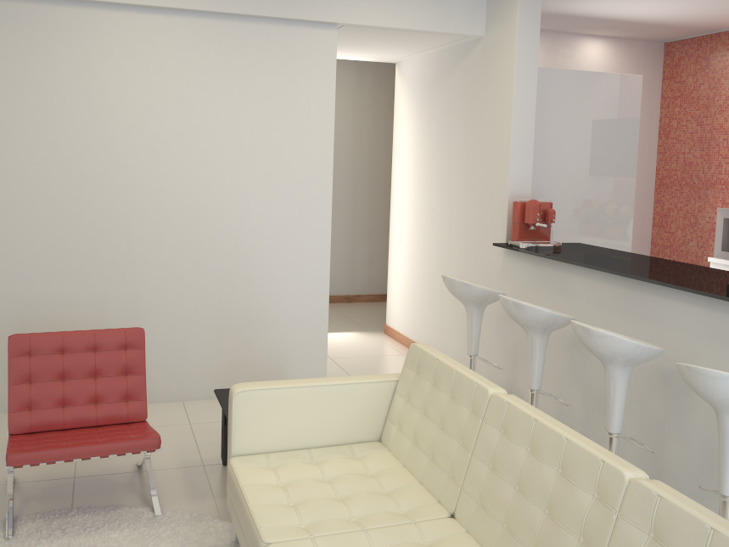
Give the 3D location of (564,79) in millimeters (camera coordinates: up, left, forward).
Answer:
(1474, -1522, 5672)

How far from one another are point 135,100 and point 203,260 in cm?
120

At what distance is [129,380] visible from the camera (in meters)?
4.10

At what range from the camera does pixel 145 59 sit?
5.02 metres

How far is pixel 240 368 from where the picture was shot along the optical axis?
557 cm

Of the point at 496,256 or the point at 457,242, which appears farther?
the point at 457,242

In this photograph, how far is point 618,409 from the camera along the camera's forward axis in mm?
3823

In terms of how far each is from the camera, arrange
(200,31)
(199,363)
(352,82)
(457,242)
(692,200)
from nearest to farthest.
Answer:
(200,31)
(199,363)
(457,242)
(692,200)
(352,82)

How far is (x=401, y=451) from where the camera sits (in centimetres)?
340

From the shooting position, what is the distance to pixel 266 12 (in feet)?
16.9

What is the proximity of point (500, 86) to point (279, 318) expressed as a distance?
238 centimetres

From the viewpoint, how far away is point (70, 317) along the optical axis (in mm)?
5119

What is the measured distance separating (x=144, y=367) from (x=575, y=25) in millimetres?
5586

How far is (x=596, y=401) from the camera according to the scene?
4.57 meters

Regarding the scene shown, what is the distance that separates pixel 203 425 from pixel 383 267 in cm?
485

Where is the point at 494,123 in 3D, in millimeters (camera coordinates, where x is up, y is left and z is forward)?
(1128, -977, 5625)

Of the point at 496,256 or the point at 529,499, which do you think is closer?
the point at 529,499

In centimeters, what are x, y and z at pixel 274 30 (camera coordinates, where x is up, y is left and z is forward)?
(174, 64, 527)

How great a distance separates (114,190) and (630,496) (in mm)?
4011

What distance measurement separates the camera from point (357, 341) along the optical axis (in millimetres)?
7454

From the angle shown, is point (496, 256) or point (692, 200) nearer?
point (496, 256)

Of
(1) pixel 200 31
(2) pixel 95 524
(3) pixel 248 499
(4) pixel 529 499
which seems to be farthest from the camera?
(1) pixel 200 31

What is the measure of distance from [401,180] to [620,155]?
2185 mm
